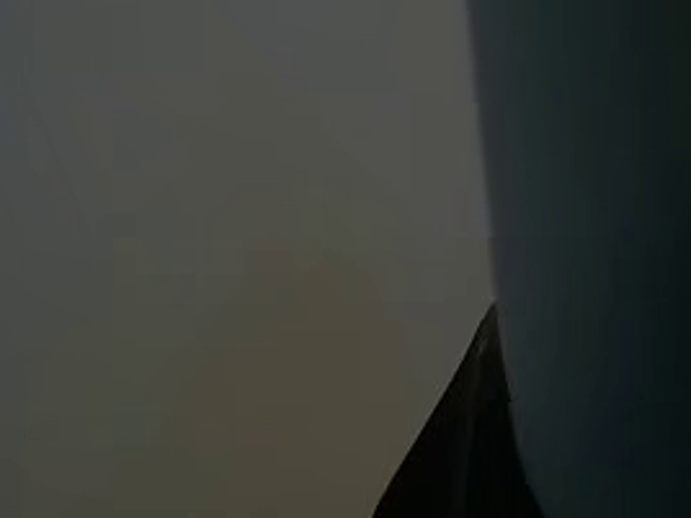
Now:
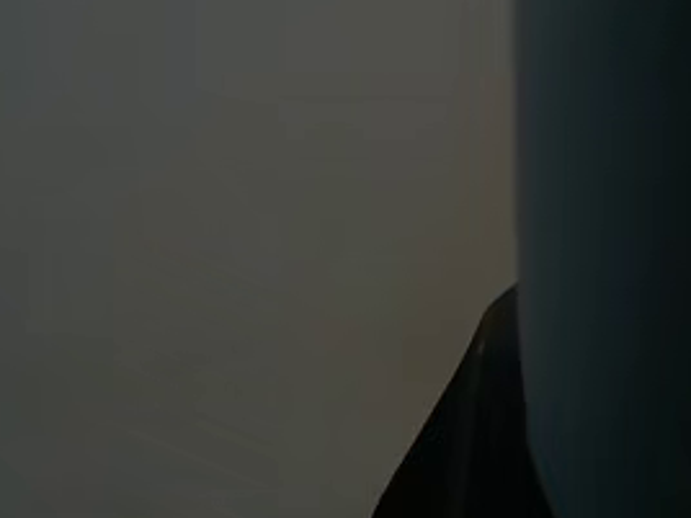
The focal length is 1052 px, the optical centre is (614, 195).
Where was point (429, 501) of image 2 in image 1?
on the gripper
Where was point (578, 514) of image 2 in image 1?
on the gripper
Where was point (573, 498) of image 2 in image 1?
on the gripper
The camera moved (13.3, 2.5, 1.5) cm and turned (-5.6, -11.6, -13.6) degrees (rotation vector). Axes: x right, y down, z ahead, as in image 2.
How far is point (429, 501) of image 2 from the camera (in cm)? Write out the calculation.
In image 1: it moves with the camera, so can't triangulate
Estimated depth ~ 6.8 cm
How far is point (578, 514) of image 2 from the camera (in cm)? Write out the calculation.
In image 1: it moves with the camera, so can't triangulate
Estimated depth ~ 6.4 cm
